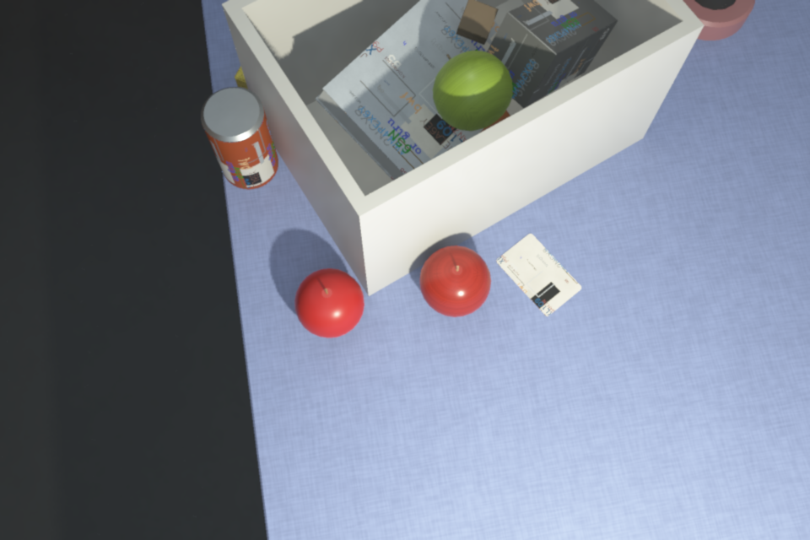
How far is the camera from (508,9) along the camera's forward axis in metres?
1.078

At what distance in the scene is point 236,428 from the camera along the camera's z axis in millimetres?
1708

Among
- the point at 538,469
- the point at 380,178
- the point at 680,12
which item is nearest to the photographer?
the point at 680,12

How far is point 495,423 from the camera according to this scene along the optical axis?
90.1cm

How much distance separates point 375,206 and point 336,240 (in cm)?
21.5

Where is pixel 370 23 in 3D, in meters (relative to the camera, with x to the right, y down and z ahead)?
(-0.038, -0.276, 0.957)

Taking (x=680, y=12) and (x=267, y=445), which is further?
(x=267, y=445)

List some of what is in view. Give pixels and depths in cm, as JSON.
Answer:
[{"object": "can", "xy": [240, 137], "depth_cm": 88.2}, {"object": "box", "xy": [549, 44], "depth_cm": 83.0}]

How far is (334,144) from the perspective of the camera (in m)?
1.011

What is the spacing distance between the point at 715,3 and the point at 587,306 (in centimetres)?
40.9

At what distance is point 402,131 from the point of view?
33.69 inches

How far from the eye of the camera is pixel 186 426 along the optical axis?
5.607 feet

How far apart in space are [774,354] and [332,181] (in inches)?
20.52

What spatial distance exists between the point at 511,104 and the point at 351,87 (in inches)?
10.29

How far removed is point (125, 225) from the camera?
6.096ft

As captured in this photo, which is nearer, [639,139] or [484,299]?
[484,299]

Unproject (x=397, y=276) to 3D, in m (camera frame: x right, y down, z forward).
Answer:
(-0.008, 0.007, 0.947)

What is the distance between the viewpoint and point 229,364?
1.753 meters
